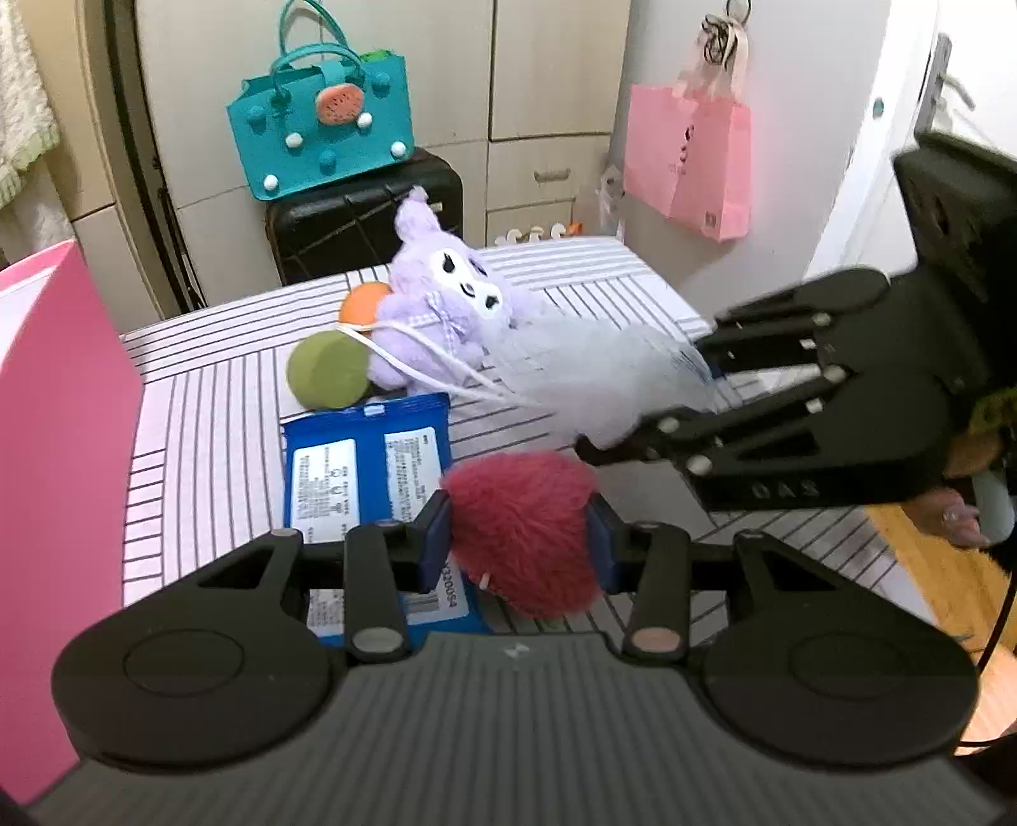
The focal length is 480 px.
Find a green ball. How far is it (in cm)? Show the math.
Position in the image: (326, 368)
Edge pixels: (327, 330), (327, 408)
Size in pixels = 408 − 330 = 78 px
True size ≈ 3.6 cm
Depth = focal length × true size ÷ size in pixels = 480 × 3.6 ÷ 78 = 22.2 cm
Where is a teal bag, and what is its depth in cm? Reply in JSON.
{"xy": [326, 121], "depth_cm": 59.3}
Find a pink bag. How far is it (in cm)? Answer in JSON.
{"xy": [690, 136], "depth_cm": 73.7}
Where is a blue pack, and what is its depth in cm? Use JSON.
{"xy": [368, 462], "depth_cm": 19.3}
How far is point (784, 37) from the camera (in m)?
0.512
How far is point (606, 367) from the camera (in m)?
0.184
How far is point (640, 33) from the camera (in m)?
0.822
